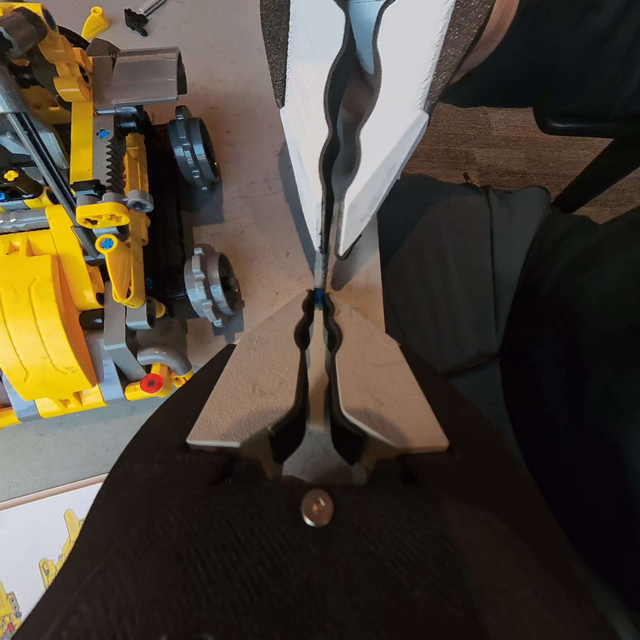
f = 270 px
How far off is the short grey sleeve @ (321,269) from whoever took this picture? About 15.0 cm.
what is distance of the table @ (249,86) to the camera Approximately 18.8 cm.
what depth is the spot at (510,85) at Maybe 22.5 cm.
please estimate depth for the spot at (627,301) About 17.6 cm.
Looking at this photo, what's the depth of the spot at (97,33)? I'd say 18.8 cm.
What's the depth of the spot at (528,33) in this frame? Maybe 19.1 cm.
Is the spot at (14,65) set back farther from the camera than the spot at (416,156)? no
Checking: how far is the spot at (219,154) from my camera right now? Estimated at 17.3 cm.
